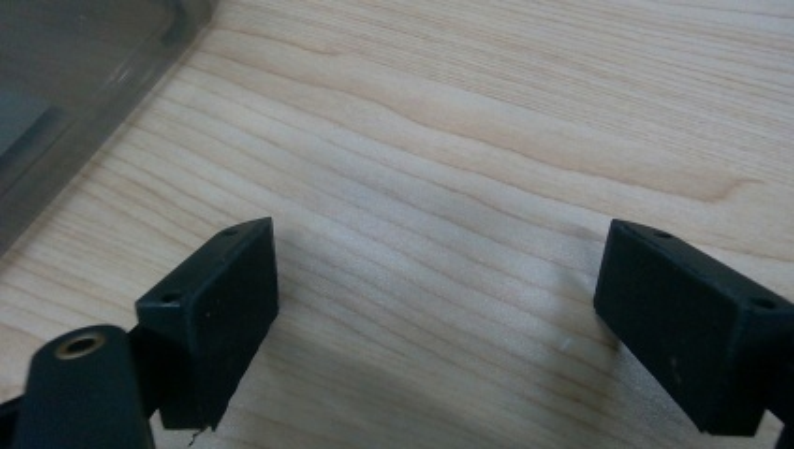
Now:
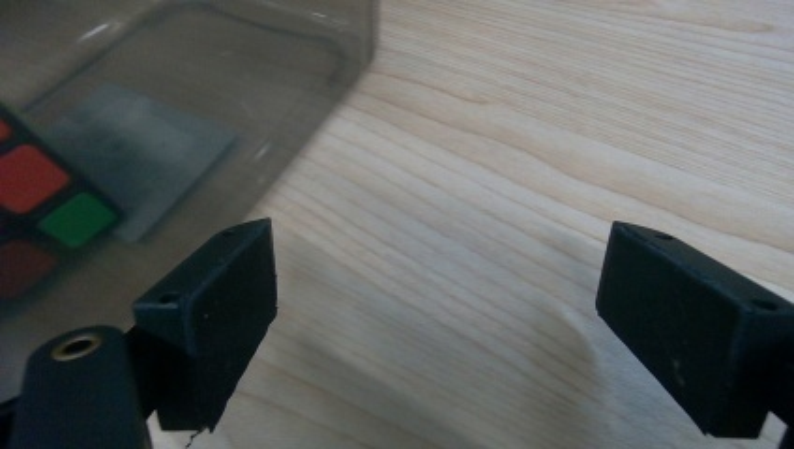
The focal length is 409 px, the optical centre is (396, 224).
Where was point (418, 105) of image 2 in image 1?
[265, 61]
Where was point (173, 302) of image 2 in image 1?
on the gripper
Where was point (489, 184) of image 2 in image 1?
[336, 139]
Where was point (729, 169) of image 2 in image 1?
[575, 106]
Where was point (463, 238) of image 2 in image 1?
[304, 198]
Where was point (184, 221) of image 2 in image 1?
out of view
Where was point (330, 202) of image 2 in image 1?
[160, 172]
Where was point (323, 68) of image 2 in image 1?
[160, 25]
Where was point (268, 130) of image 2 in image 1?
[93, 97]
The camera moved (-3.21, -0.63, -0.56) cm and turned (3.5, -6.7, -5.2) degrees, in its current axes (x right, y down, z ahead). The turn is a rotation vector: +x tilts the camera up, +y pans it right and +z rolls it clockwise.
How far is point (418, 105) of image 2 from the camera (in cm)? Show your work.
In image 1: (265, 61)
Lens distortion: small
Corrected for the turn = (265, 61) rotated by (-3.5, 6.7, 5.2) degrees = (332, 85)
Disparity in x = 332 - 418 = -86 px
Pixels from centre = 332 - 396 = -64 px
Depth = (focal length · move right - pixels from centre · move ahead) / disparity = (409 · (-3.21) - (-64) · (-0.56)) / (-86) = (-1312.89 - 35.84) / (-86) = -1348.73 / (-86) = 15.7 cm
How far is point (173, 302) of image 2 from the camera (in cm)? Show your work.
In image 1: it moves with the camera, so can't triangulate
Estimated depth ≈ 6.0 cm
